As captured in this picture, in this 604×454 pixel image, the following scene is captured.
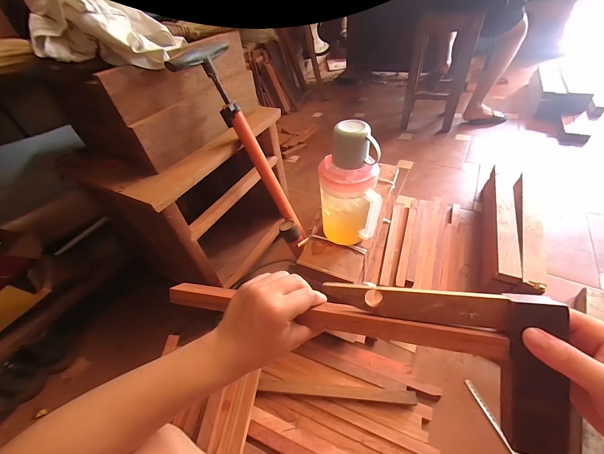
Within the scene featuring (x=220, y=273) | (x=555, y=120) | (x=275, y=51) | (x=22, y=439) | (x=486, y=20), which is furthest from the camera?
(x=275, y=51)

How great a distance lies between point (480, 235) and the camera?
3.240 ft

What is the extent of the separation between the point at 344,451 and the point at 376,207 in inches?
21.56

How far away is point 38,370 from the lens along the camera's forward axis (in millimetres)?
761

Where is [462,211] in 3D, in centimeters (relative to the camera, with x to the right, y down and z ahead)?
(67.5, -6.4, 109.8)

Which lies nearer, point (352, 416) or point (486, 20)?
point (352, 416)

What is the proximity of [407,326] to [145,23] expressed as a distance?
0.701 meters

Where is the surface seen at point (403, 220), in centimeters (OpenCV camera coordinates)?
(39.9, -2.6, 102.3)

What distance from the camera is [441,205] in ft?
3.563

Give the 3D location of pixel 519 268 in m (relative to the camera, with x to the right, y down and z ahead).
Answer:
(0.599, 0.114, 0.720)

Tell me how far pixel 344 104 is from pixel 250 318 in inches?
86.95

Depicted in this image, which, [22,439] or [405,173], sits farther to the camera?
[405,173]

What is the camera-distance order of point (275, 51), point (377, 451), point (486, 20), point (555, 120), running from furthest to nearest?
point (275, 51), point (555, 120), point (486, 20), point (377, 451)

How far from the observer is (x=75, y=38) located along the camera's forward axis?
470 millimetres

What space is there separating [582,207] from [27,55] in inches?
69.32

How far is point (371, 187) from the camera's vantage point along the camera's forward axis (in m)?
0.593

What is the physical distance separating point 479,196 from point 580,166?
68.3 cm

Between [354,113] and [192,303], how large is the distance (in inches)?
78.06

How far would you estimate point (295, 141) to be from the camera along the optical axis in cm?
161.9

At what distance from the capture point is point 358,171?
0.578 meters

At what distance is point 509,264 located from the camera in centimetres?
73.3

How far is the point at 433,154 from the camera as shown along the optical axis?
1450 mm

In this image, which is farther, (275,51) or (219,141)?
(275,51)
